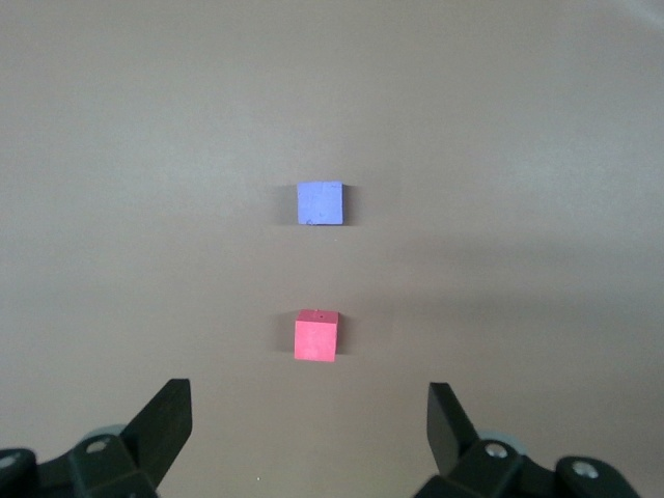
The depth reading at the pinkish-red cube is 23 in.
